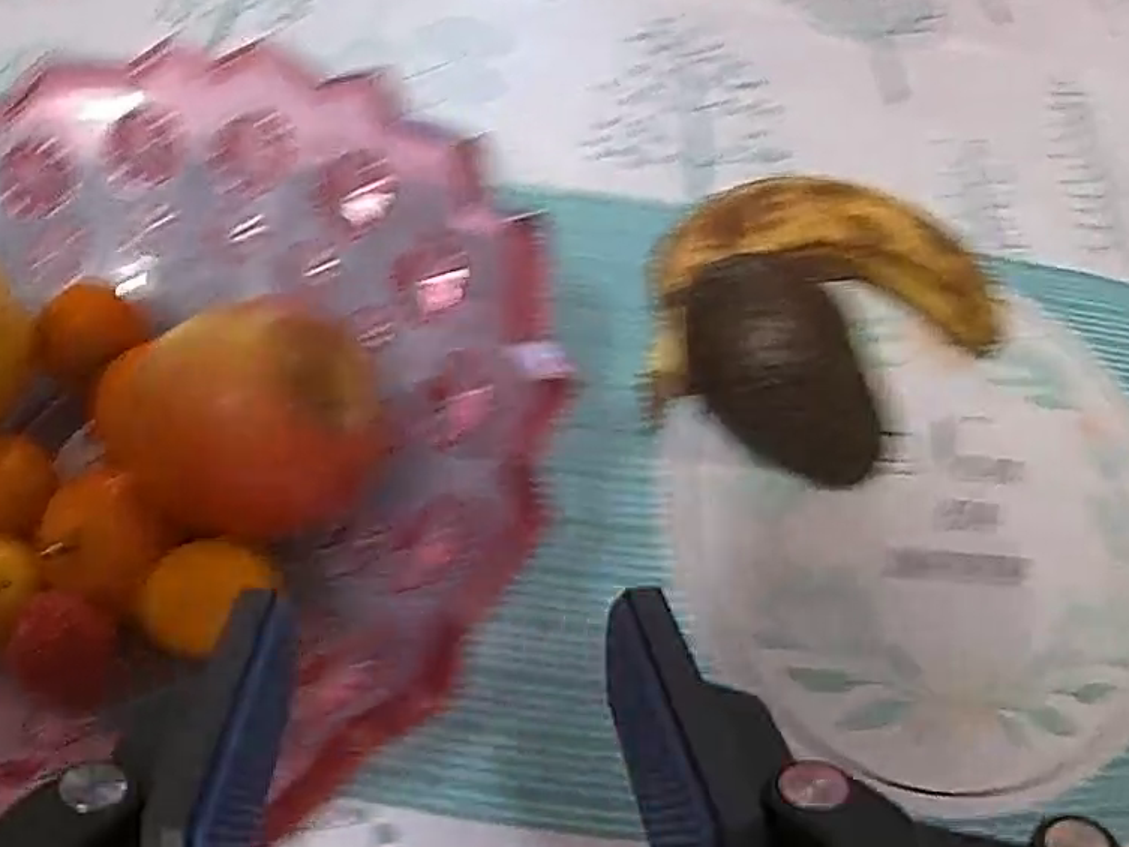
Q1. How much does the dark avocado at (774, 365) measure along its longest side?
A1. 7.3 cm.

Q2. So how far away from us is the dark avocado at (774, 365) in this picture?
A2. 25.2 cm.

